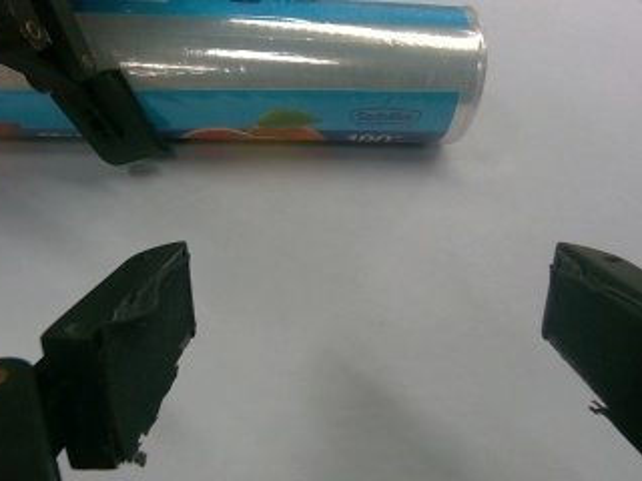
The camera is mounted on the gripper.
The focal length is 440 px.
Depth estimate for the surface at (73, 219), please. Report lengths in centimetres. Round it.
17
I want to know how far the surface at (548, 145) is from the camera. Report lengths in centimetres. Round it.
22
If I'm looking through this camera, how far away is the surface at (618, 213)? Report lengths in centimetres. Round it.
20
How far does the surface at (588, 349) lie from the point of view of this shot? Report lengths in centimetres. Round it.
8
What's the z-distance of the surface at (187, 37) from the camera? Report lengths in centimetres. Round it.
16
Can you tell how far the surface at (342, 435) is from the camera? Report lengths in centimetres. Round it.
13
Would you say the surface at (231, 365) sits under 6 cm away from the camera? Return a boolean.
False
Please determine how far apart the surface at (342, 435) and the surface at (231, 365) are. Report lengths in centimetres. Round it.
4
